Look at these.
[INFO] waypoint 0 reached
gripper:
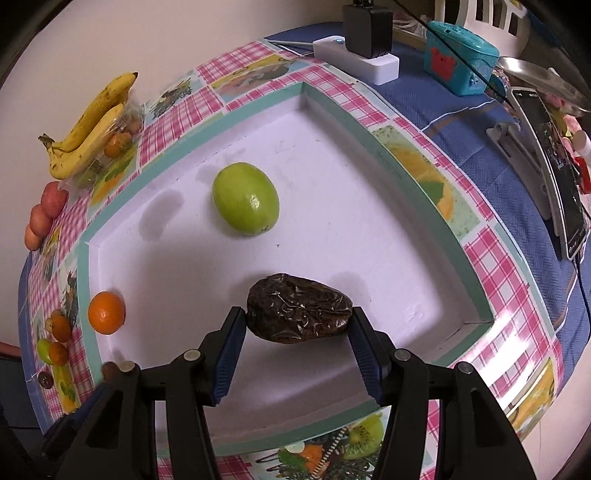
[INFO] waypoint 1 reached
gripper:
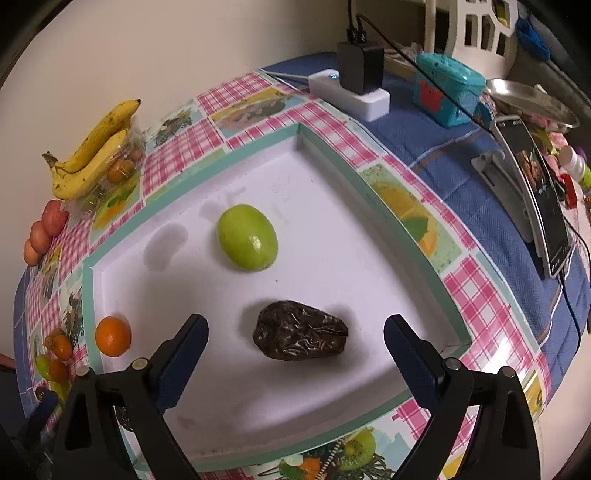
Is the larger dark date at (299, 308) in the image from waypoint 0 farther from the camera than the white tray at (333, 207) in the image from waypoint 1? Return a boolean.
false
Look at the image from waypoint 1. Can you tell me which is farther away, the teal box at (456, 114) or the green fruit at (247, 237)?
teal box
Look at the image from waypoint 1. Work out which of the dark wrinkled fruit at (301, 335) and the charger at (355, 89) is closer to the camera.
dark wrinkled fruit
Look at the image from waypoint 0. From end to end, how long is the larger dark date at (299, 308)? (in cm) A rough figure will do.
5
